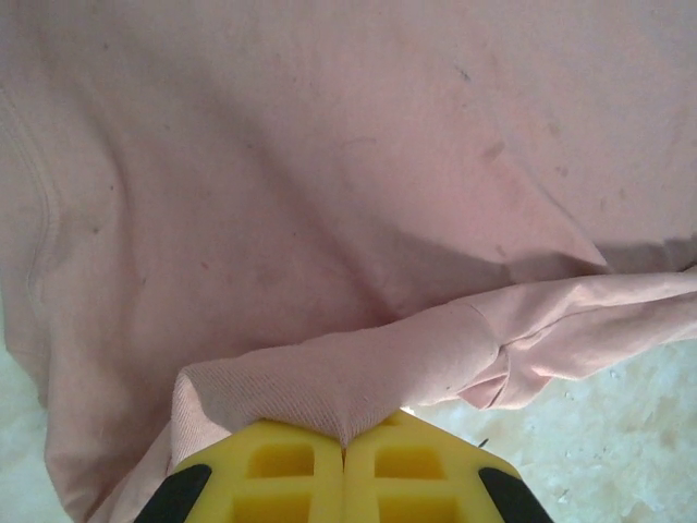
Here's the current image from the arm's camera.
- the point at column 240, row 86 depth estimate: 22.0 cm
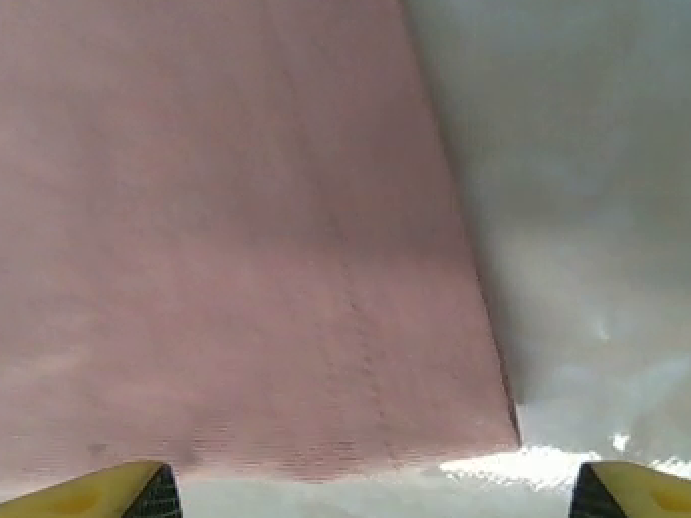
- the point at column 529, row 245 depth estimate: 12.4 cm
